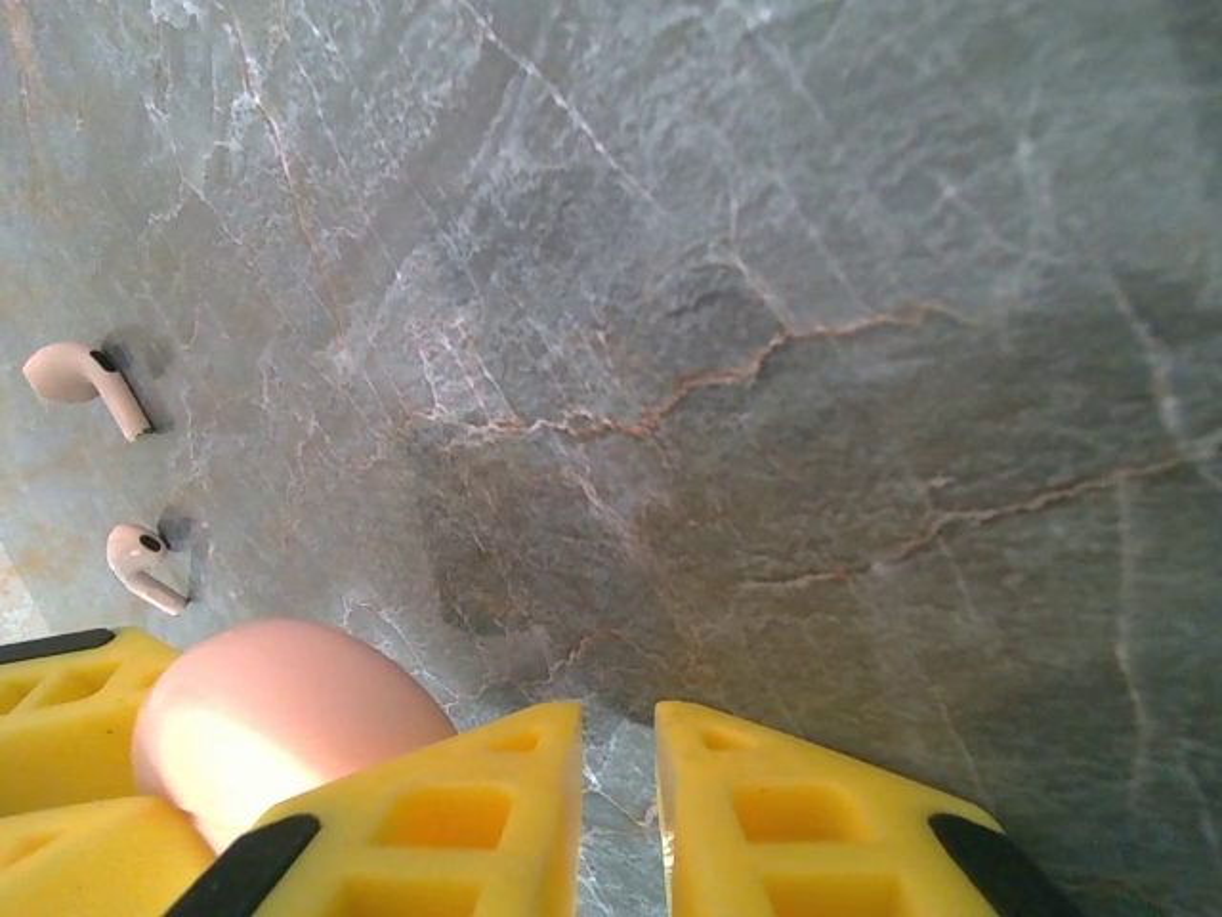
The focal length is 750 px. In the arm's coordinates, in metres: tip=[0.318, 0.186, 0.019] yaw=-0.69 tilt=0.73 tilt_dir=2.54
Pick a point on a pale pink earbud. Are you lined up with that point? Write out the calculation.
Pale pink earbud: at (69, 373)
Where the gripper would land if lowered vertically: (637, 718)
Error right in the image ≈ -0.167 m
Error up in the image ≈ 0.006 m
Image right, in the arm's axes = (cos(yaw), sin(yaw)) = (cos(-0.69), sin(-0.69)) = (0.771, -0.637)
Image up, in the arm's axes = (-sin(yaw), cos(yaw)) = (0.637, 0.771)
Move = error right · image right + error up · image up = -0.167 · (0.771, -0.637) + 0.006 · (0.637, 0.771) = (-0.125, 0.111) m
Target = tip + move = (0.318, 0.186) + (-0.125, 0.111) = (0.193, 0.297) m
Length of the move = √((-0.125)² + 0.111²) = 0.167 m
Lined up (within 0.02 m)? 0.167 ≥ 0.02, so no
